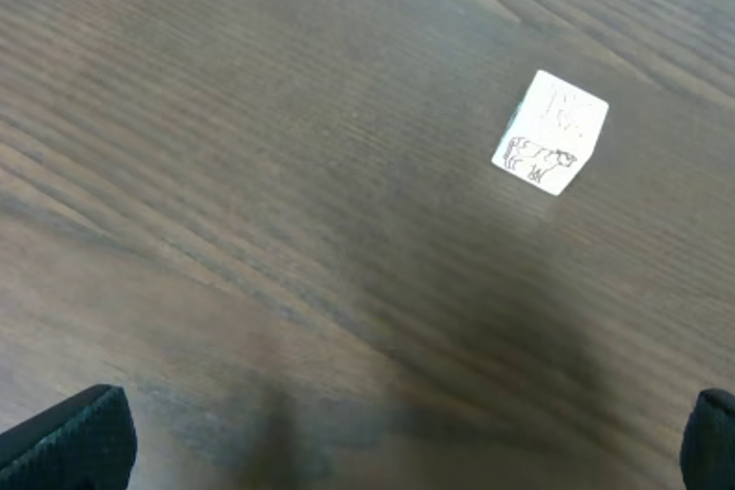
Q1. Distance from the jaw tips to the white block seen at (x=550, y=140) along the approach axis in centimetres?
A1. 13.5 cm

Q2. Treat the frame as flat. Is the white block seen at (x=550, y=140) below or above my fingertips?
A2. above

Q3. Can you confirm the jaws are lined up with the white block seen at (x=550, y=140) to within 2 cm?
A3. no

